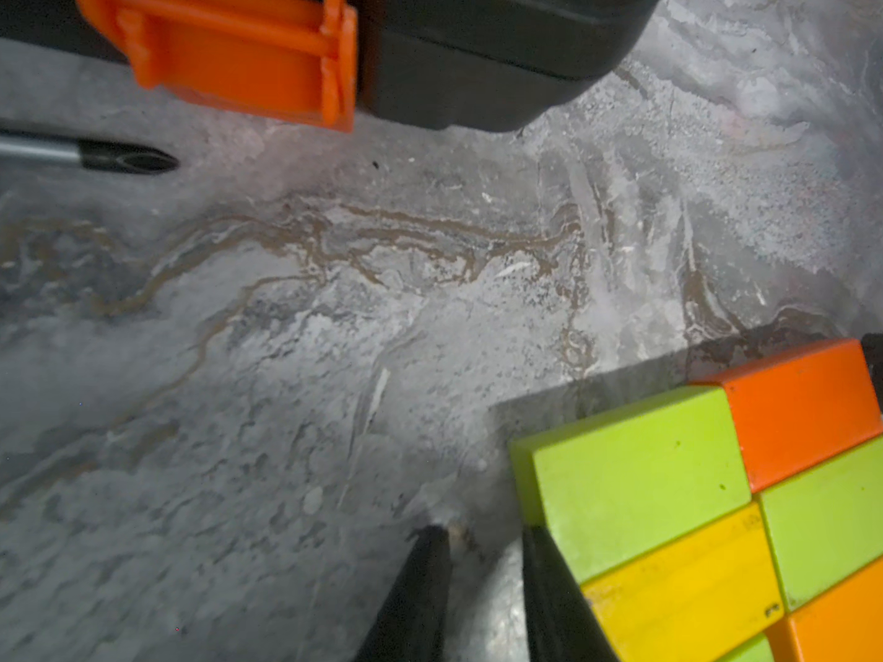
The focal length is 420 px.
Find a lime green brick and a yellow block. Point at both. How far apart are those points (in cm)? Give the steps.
Lime green brick: pixel (840, 511), depth ≈ 11.5 cm
Yellow block: pixel (691, 598), depth ≈ 9.7 cm
Offset across the image ≈ 5.1 cm
Depth offset = 11.5 - 9.7 = 1.8 cm
Straight-line distance = √(offset across the image² + depth offset²) = √(5.1² + 1.8²) = 5.4 cm
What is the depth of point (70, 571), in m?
0.075
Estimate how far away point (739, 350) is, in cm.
13.2
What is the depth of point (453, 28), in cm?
7.3
